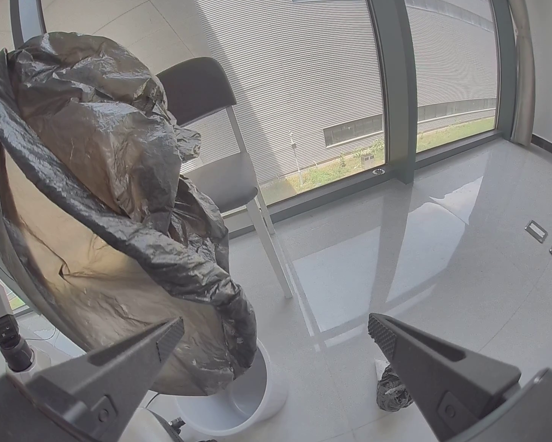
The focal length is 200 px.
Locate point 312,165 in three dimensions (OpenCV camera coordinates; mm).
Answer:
(186, -284, 980)

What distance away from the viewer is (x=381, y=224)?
814 mm

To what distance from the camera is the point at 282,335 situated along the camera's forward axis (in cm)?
57.2

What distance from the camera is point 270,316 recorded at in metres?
0.63

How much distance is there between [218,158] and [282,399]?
87.7 centimetres

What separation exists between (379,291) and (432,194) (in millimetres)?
649

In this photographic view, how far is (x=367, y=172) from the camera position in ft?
3.41

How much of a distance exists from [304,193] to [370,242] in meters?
0.44

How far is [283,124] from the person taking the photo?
2.761ft

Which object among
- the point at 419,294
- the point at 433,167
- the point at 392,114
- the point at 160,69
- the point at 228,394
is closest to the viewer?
the point at 228,394

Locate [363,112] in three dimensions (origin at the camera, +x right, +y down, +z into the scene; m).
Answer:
(0.448, -0.553, 0.878)

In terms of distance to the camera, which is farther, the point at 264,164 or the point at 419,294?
the point at 264,164

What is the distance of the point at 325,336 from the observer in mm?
533

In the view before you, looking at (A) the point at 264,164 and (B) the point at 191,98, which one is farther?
(A) the point at 264,164

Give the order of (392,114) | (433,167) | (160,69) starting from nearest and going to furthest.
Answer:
(160,69) < (392,114) < (433,167)

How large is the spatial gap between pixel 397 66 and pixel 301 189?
77.6 cm

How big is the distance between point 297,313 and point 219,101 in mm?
761

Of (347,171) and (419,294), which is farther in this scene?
(347,171)

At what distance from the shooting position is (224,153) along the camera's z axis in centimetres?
79.1

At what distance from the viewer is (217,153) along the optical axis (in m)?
0.78

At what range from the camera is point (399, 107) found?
781 mm

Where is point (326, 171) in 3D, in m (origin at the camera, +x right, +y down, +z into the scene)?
(0.273, -0.265, 1.014)

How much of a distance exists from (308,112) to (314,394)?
41.44 inches
